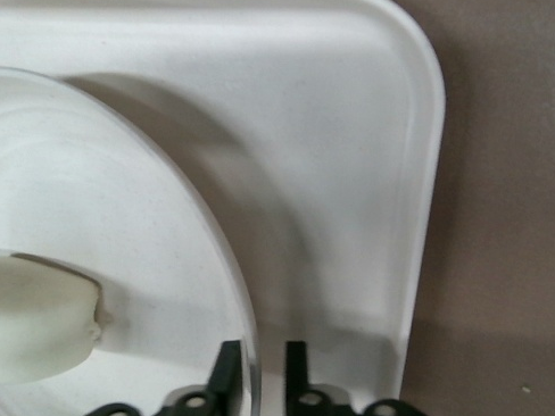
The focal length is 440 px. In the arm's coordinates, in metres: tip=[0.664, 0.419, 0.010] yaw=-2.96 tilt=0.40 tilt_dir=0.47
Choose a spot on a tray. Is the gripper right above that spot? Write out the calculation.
Tray: at (292, 98)
Where the gripper would land: (262, 365)
Error right in the picture ≈ 0.011 m
Error up in the picture ≈ 0.097 m
Picture right, in the arm's axes = (cos(yaw), sin(yaw)) = (cos(-2.96), sin(-2.96)) = (-0.984, -0.181)
Picture up, in the arm's axes = (-sin(yaw), cos(yaw)) = (0.181, -0.984)
Move = error right × picture right + error up × picture up = 0.011 × (-0.984, -0.181) + 0.097 × (0.181, -0.984) = (0.007, -0.097) m
New position = tip + move = (0.664, 0.419) + (0.007, -0.097) = (0.671, 0.322) m
Length of the move = √(0.007² + (-0.097)²) = 0.097 m
Lined up (within 0.02 m)? 0.097 ≥ 0.02, so no
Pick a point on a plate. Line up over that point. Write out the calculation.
Plate: at (36, 169)
Where the gripper would land: (262, 365)
Error right in the picture ≈ -0.103 m
Error up in the picture ≈ 0.069 m
Picture right, in the arm's axes = (cos(yaw), sin(yaw)) = (cos(-2.96), sin(-2.96)) = (-0.984, -0.181)
Picture up, in the arm's axes = (-sin(yaw), cos(yaw)) = (0.181, -0.984)
Move = error right × picture right + error up × picture up = -0.103 × (-0.984, -0.181) + 0.069 × (0.181, -0.984) = (0.114, -0.049) m
New position = tip + move = (0.664, 0.419) + (0.114, -0.049) = (0.778, 0.370) m
Length of the move = √(0.114² + (-0.049)²) = 0.124 m
Lined up before the move (within 0.02 m)? 0.124 ≥ 0.02, so no
